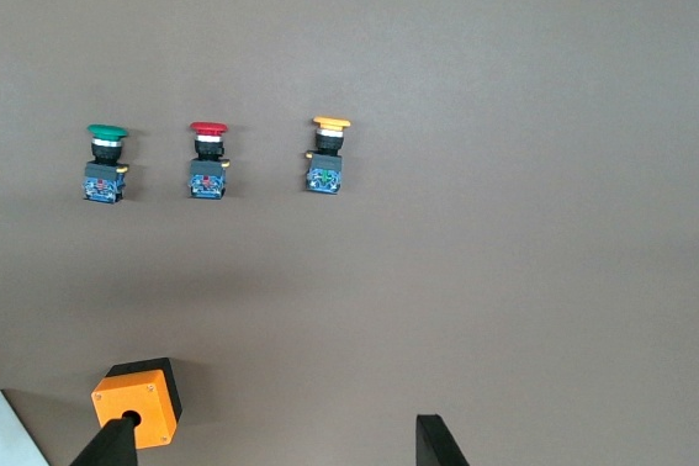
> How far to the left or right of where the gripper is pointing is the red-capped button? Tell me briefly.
Probably 87 mm left.
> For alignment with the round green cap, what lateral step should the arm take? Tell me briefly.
Roughly 190 mm left for the round green cap.
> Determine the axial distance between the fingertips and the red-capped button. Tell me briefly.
Approximately 339 mm.
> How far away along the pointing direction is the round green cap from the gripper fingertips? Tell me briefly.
Roughly 335 mm.
